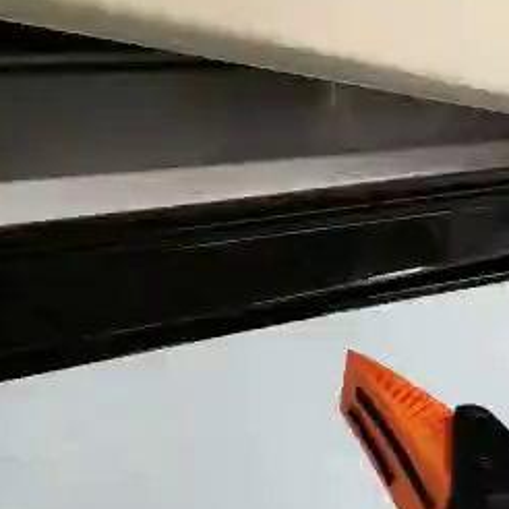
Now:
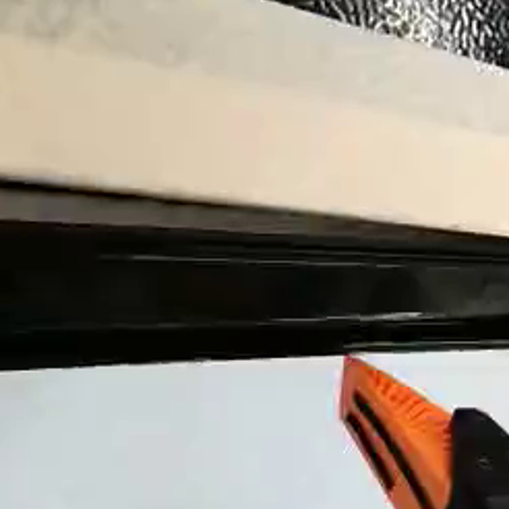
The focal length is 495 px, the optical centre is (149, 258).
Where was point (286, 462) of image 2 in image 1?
[287, 400]
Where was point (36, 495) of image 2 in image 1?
[42, 429]
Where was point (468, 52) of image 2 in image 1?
out of view
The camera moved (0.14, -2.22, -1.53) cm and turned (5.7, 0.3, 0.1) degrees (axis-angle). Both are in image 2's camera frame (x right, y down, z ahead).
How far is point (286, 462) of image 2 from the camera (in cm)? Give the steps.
Match in image 1: (287, 400)
Lens distortion: small
Without the rotation = (287, 400) rotated by (-5.7, -0.3, -0.1) degrees = (289, 455)
Shift in y = 455 − 462 = -7 px, too small to triangulate
Estimated depth ≈ 113.7 cm
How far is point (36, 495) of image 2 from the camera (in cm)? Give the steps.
Match in image 1: (42, 429)
Lens distortion: small
Without the rotation = (42, 429) rotated by (-5.7, -0.3, -0.1) degrees = (35, 487)
Shift in y = 487 − 495 = -8 px, too small to triangulate
Estimated depth ≈ 94.7 cm
